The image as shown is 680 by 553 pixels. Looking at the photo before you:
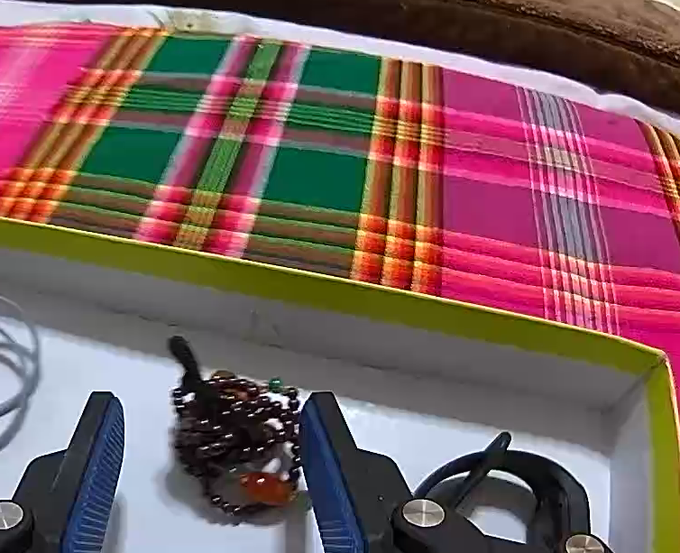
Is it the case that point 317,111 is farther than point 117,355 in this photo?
Yes

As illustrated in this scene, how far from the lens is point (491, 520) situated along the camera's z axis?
0.449 ft

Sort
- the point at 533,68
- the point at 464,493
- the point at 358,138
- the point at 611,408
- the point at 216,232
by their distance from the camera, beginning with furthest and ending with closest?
the point at 533,68
the point at 358,138
the point at 216,232
the point at 611,408
the point at 464,493

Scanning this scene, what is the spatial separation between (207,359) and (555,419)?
0.342ft

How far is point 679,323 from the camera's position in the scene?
0.18m

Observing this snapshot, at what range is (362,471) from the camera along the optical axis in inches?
3.68

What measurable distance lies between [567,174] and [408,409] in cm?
13.2

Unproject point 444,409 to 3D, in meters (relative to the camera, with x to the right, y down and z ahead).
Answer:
(0.031, 0.037, 0.154)

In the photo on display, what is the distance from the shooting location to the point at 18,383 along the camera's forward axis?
0.14m

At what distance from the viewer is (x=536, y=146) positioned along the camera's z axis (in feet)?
0.76

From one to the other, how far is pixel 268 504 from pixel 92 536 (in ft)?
0.20

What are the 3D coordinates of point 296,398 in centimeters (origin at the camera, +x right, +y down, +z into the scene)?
(-1.0, 3.0, 13.6)

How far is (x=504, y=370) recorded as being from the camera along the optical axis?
148 mm

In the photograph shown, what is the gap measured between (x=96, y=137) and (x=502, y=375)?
0.18m

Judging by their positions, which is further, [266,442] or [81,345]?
[81,345]

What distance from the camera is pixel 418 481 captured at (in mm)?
141

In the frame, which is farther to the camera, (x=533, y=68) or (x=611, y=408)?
(x=533, y=68)

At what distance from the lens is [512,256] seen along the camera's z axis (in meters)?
0.20

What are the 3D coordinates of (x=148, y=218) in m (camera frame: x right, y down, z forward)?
(-0.068, -0.021, 0.188)

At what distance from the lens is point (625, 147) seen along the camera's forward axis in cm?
23.9

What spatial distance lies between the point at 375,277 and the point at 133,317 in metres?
0.08

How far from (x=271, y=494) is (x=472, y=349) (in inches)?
2.51

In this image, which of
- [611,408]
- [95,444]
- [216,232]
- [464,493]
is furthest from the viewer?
[216,232]
